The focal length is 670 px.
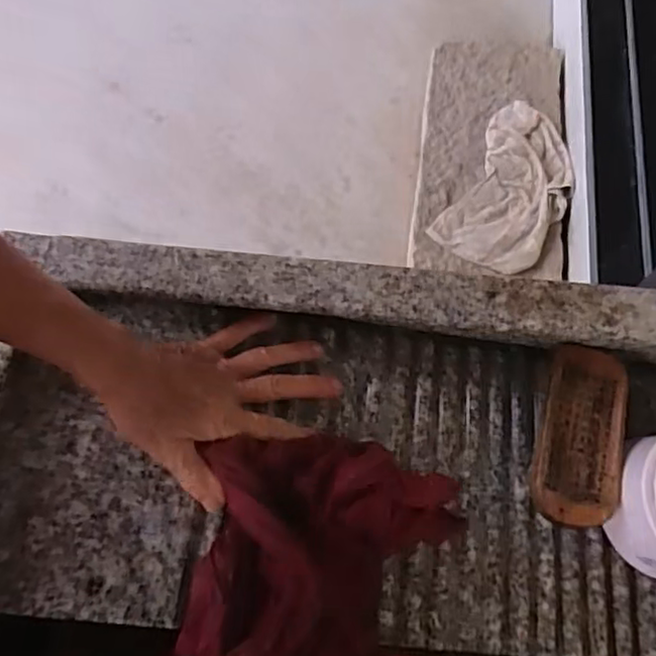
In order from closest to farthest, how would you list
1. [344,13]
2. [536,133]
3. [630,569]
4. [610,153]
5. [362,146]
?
[630,569] → [610,153] → [536,133] → [362,146] → [344,13]

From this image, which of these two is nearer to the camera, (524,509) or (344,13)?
(524,509)

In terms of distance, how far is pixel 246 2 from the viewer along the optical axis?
1525mm

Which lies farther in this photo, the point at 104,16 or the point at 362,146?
the point at 104,16

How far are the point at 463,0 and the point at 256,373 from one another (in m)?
1.453

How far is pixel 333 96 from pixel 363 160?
0.604 feet

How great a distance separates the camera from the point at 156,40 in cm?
152.9

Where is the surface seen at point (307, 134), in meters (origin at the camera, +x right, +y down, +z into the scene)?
(-0.044, -0.411, 1.395)

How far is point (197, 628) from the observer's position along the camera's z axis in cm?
44.2

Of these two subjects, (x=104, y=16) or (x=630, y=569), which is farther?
(x=104, y=16)

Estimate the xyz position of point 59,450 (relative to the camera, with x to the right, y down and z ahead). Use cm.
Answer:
(-17.9, 8.1, 46.9)

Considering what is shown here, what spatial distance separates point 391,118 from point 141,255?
103.0cm

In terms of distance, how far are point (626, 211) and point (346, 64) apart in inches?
27.91

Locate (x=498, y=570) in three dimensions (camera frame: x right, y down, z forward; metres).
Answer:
(0.121, 0.171, 0.483)

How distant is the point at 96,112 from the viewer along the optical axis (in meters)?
1.469

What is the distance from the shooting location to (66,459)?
46.7cm

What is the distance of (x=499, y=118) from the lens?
1.258 metres

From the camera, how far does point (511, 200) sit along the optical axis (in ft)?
3.912

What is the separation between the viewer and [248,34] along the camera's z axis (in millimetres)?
1513

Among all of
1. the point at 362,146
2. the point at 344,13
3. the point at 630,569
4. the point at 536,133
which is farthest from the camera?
the point at 344,13

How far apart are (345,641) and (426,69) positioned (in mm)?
1191

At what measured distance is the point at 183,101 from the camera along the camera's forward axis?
1471mm

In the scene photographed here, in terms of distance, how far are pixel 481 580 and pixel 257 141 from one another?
1.125 metres
